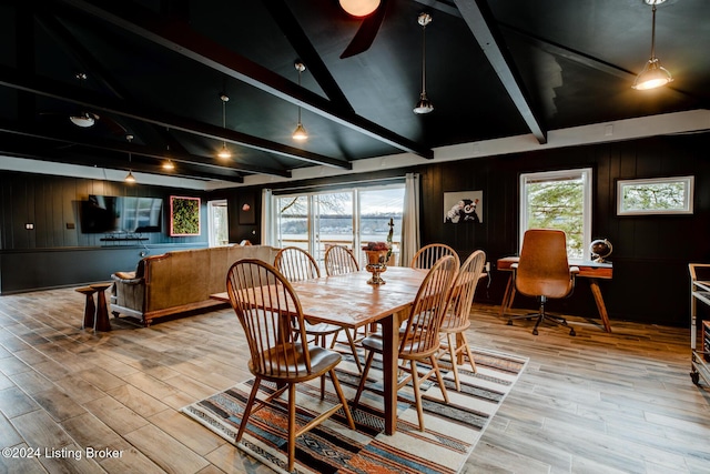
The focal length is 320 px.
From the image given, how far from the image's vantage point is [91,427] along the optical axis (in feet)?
6.30

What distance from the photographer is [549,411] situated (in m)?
2.08

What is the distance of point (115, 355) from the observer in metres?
3.03

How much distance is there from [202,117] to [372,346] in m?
5.25

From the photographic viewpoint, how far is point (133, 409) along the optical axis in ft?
6.97

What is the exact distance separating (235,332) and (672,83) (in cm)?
543

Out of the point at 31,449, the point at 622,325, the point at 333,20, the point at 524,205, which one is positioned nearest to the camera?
the point at 31,449

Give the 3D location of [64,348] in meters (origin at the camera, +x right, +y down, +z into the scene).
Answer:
(-2.90, 1.11, 3.22)

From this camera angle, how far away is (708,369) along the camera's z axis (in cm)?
217

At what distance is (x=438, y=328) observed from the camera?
200 centimetres

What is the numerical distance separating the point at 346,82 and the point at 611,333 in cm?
432

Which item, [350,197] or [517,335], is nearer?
[517,335]

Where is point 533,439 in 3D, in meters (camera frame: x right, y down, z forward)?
(1.00, 1.14, 1.81)

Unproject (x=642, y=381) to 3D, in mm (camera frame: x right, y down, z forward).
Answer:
(2215, 1110, 2473)

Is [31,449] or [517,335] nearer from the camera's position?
[31,449]

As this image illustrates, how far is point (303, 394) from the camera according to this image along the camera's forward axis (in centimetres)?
231

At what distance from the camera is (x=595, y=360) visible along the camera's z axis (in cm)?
288

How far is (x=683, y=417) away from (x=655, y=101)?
11.2ft

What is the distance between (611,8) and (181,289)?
5299 mm

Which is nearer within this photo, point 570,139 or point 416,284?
point 416,284

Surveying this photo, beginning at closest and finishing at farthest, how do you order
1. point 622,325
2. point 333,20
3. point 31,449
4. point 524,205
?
point 31,449, point 333,20, point 622,325, point 524,205

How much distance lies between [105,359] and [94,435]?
1.35m

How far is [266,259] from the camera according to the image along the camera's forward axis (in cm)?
546
